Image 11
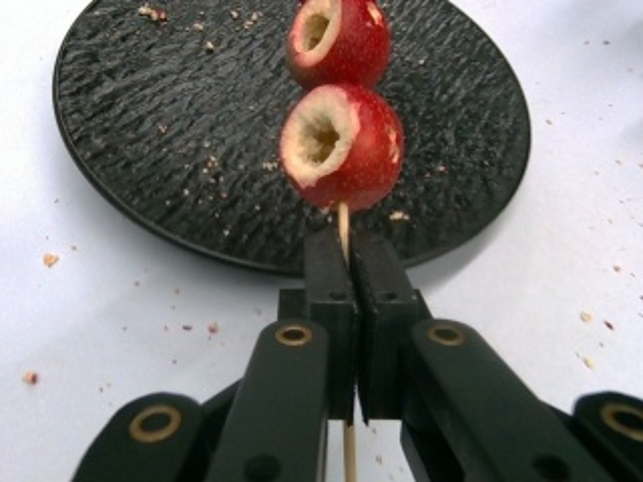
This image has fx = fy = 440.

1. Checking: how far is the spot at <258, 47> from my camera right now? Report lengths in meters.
0.217 meters.
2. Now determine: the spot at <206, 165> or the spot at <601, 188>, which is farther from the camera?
The spot at <601, 188>.
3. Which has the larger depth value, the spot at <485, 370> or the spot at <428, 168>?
The spot at <428, 168>.
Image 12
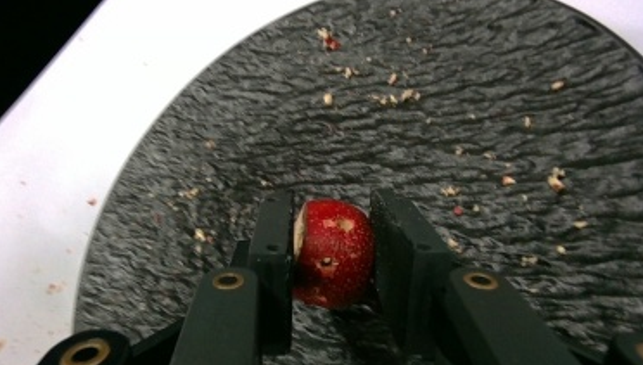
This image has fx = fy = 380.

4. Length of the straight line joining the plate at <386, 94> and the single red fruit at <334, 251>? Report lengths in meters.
0.082 meters.
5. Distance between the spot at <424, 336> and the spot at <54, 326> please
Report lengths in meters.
0.200 meters.
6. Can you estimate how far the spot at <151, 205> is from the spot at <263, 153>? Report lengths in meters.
0.060 meters.
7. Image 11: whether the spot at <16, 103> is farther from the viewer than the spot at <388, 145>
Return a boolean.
True
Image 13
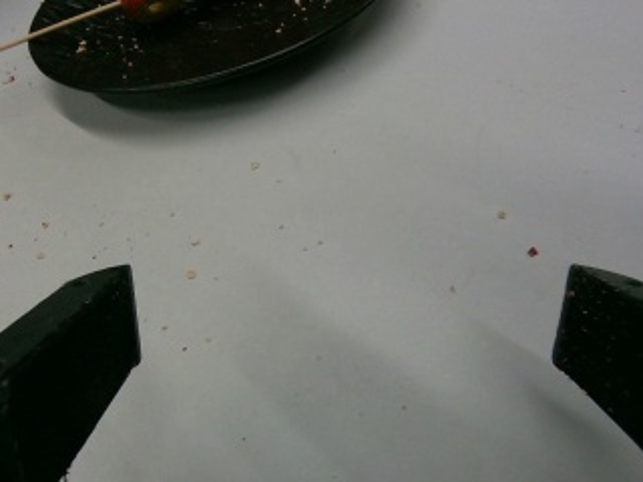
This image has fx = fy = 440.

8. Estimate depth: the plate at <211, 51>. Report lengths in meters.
0.203 meters.
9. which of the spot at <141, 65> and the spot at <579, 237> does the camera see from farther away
The spot at <141, 65>.
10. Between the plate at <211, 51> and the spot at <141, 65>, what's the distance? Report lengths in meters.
0.034 meters.
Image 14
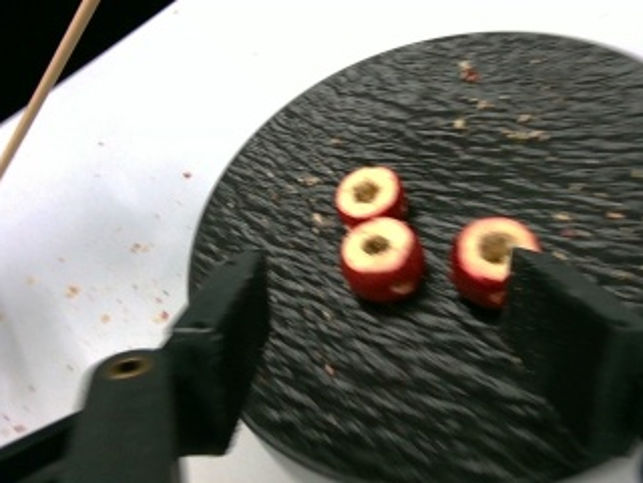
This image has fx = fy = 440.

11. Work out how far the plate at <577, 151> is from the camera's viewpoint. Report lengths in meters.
0.165 meters.
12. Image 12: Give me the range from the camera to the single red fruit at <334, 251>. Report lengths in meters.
0.088 meters.
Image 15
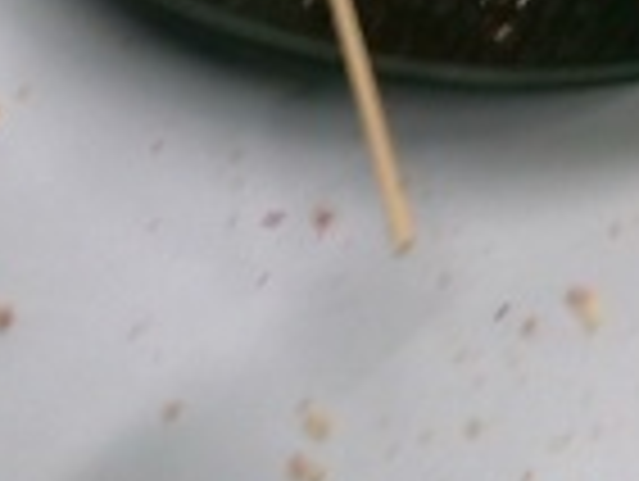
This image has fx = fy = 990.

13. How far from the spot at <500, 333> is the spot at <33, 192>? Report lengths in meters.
0.083 meters.
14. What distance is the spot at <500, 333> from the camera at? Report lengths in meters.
0.169 meters.
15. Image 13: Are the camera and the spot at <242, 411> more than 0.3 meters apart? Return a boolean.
False
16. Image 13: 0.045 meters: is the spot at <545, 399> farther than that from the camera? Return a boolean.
True
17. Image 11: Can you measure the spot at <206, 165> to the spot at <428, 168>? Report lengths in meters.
0.094 meters.
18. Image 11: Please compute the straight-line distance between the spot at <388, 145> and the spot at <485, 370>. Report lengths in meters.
0.049 meters.
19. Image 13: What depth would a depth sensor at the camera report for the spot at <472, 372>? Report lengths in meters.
0.114 meters.
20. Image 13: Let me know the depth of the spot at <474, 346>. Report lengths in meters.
0.118 meters.
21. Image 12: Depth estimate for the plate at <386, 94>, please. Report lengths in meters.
0.148 meters.
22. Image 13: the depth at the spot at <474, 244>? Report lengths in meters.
0.136 meters.
